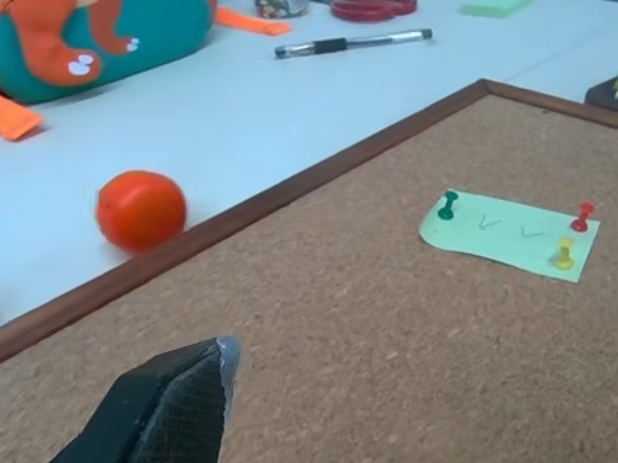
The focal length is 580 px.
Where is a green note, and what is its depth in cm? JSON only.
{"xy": [515, 233], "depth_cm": 26.2}
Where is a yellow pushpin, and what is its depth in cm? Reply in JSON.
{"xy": [563, 261], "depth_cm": 24.3}
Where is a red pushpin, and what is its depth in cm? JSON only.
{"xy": [579, 224], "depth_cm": 26.1}
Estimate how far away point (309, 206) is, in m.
0.286
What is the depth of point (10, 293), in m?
0.256
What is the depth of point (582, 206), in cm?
25.8
